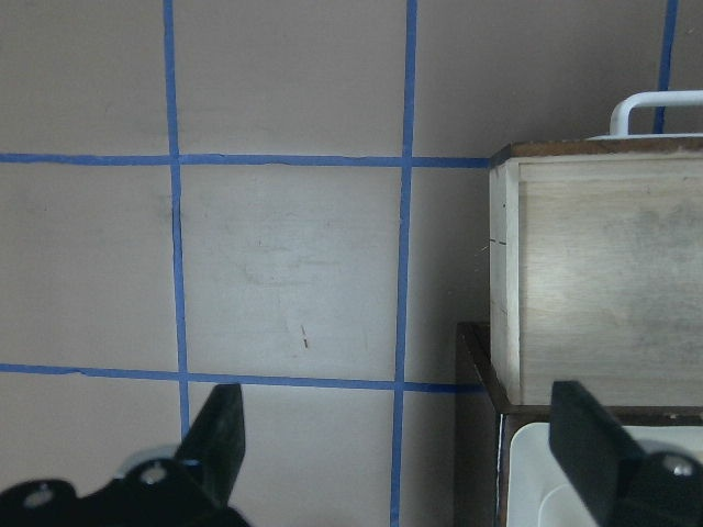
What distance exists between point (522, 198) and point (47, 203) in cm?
48.2

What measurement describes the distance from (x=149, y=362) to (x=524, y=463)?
41.7 centimetres

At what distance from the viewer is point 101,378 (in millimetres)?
576

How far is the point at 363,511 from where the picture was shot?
579mm

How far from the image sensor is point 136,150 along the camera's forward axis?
53.1 centimetres

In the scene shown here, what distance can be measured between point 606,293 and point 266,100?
0.359m

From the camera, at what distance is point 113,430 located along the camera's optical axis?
1.921ft

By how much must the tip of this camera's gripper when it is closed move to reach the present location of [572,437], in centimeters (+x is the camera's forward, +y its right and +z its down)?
(-3.1, 4.2, 0.5)

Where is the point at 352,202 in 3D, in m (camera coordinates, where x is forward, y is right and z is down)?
(0.524, -0.009, -0.060)

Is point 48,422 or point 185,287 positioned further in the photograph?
point 48,422

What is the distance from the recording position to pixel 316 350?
21.76 inches

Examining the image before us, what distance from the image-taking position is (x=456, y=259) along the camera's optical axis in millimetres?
526

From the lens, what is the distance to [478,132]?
0.504m

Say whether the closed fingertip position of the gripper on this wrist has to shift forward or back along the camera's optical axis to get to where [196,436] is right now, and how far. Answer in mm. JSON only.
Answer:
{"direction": "back", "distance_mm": 45}

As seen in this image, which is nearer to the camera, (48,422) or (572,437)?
(572,437)

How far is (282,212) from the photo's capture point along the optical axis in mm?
531

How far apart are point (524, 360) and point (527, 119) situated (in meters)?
0.238

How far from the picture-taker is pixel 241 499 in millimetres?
587

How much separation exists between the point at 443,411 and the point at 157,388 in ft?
1.039

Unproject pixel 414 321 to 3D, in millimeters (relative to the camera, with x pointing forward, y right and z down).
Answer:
(540, 57, 62)

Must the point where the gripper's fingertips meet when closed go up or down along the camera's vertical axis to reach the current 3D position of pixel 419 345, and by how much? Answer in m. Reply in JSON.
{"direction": "down", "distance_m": 0.050}

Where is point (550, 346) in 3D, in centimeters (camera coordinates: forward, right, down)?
(40.4, 15.0, 6.7)

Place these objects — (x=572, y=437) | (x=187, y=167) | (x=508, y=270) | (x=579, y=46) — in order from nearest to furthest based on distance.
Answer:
1. (x=572, y=437)
2. (x=508, y=270)
3. (x=579, y=46)
4. (x=187, y=167)

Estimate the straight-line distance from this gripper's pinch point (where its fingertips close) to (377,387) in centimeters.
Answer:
40.7

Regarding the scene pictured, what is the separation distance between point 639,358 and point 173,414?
0.473 meters

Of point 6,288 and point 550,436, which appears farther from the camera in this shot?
point 6,288

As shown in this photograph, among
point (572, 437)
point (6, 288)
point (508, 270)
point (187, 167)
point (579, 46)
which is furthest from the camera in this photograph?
point (6, 288)
